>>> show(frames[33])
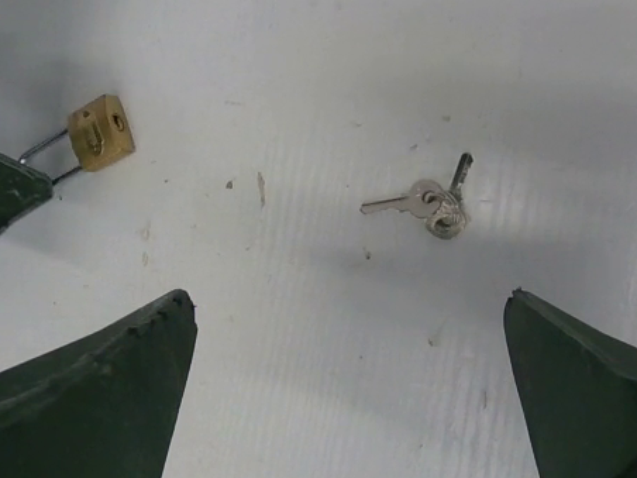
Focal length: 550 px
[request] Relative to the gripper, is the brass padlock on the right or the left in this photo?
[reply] left
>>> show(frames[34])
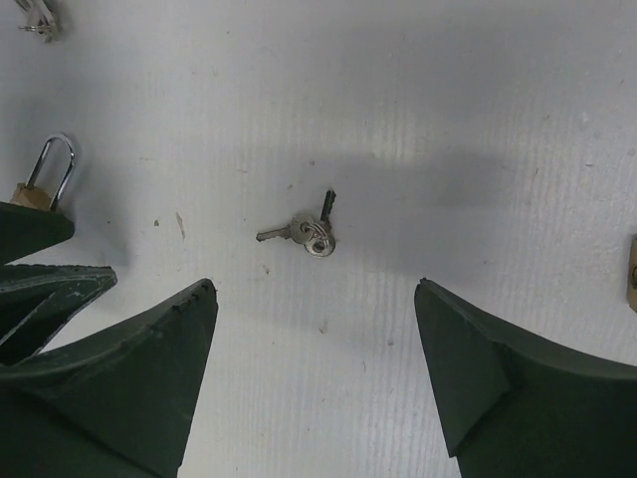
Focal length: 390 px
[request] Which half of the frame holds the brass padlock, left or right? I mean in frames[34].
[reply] left
